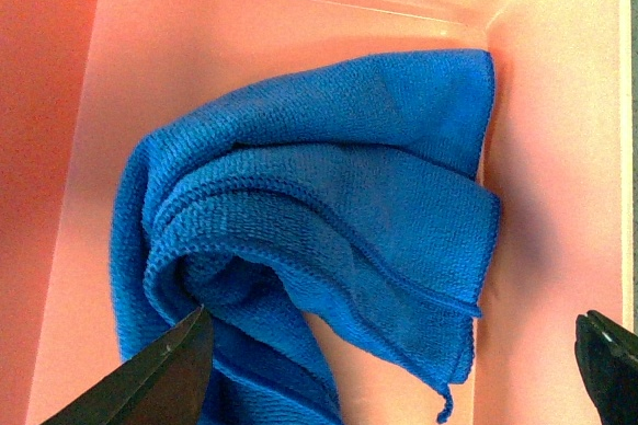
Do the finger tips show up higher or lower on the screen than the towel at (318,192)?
Lower
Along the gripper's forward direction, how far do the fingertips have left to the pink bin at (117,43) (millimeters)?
186 mm
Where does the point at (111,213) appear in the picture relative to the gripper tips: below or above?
Above
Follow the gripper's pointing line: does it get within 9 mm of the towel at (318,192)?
No
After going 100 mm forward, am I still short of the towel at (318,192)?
No
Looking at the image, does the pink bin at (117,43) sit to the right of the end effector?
No
